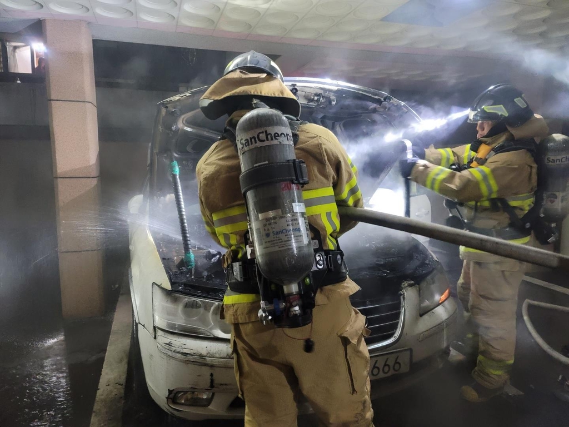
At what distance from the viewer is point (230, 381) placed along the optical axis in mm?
1815

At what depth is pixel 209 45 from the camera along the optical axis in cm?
447

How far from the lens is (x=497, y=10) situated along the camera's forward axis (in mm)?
3744

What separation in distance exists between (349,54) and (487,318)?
392 cm

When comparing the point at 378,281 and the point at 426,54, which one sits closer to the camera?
the point at 378,281

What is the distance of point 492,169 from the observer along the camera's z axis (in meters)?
2.41

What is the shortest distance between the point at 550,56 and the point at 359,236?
4.27 meters

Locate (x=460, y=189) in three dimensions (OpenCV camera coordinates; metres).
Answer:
(1.17, -0.16, 2.43)

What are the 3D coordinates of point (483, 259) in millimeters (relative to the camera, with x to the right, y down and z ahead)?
(1374, 317, 2521)

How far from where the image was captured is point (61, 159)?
366cm

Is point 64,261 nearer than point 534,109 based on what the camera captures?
Yes

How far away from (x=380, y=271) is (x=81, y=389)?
228 cm

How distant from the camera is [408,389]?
2.49m

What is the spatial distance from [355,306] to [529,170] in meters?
1.51

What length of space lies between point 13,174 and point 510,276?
6491mm

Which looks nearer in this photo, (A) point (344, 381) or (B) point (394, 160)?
(A) point (344, 381)

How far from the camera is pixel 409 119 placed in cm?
293

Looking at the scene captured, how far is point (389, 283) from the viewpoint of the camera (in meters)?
2.30

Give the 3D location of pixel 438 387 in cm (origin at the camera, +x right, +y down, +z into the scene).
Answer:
(106, 120, 251)

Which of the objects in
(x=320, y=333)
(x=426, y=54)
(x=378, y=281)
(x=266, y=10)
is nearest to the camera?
(x=320, y=333)

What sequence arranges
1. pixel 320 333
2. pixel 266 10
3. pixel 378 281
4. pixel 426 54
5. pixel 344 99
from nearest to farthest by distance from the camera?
pixel 320 333, pixel 378 281, pixel 344 99, pixel 266 10, pixel 426 54

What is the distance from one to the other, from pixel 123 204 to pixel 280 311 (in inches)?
210

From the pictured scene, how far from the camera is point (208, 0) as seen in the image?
3406mm
